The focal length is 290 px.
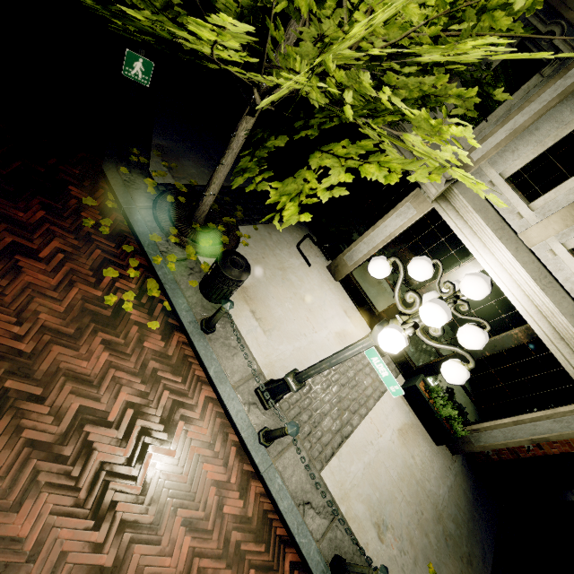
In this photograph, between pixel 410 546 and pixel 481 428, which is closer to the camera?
pixel 410 546

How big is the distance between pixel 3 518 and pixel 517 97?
29.9 feet

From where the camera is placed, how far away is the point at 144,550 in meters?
3.18

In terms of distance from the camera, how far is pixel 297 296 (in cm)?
664

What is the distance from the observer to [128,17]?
5.60 feet

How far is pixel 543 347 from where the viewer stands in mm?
5414

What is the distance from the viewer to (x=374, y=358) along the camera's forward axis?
339 cm

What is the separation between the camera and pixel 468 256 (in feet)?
19.2

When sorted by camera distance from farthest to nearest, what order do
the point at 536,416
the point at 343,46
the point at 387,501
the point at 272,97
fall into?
the point at 536,416
the point at 387,501
the point at 272,97
the point at 343,46

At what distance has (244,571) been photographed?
3.58 meters

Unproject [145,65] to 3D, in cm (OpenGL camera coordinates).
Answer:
(-224, 352, -455)

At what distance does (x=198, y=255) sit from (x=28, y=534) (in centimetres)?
421

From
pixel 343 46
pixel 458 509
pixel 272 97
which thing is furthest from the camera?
pixel 458 509

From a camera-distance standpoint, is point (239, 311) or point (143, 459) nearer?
point (143, 459)

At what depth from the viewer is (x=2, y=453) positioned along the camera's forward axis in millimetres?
2959

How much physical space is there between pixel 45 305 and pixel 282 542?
4.58m

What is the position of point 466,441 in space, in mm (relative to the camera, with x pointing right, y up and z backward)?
(4102, -3529, -6547)

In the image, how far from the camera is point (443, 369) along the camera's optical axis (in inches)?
111

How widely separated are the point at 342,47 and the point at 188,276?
4.11 metres

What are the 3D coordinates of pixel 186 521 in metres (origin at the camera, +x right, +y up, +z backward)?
(-1.23, -2.87, -3.52)

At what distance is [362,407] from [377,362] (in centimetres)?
312

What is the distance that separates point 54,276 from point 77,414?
1.97 meters

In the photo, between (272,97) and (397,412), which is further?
(397,412)
